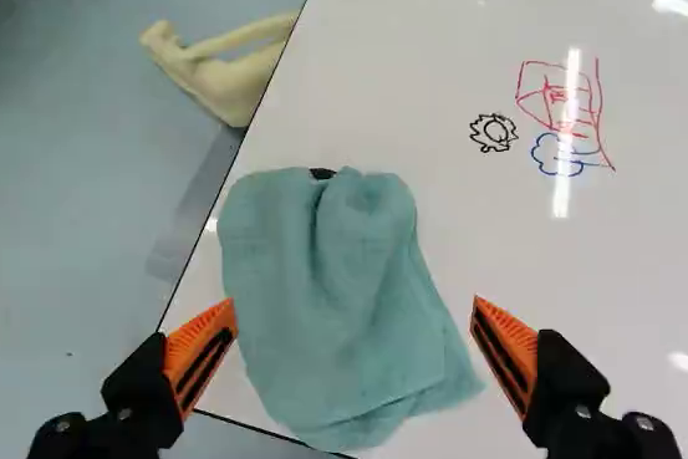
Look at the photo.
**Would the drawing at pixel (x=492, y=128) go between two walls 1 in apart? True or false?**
False.

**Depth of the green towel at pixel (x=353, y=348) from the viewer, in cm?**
Around 21.5 cm.

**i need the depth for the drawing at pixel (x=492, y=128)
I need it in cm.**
Around 31.2 cm.

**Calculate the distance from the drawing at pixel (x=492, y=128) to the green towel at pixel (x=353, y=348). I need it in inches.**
Around 10.4 in.

